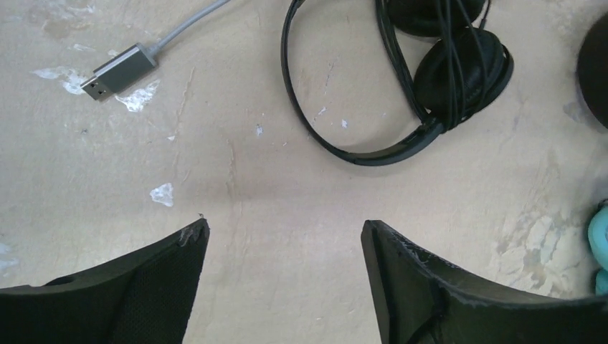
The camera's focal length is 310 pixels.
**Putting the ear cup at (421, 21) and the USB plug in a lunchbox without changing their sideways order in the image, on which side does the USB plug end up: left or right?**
Left

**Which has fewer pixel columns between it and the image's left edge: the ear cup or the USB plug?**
The USB plug

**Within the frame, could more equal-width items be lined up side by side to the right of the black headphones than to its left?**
No

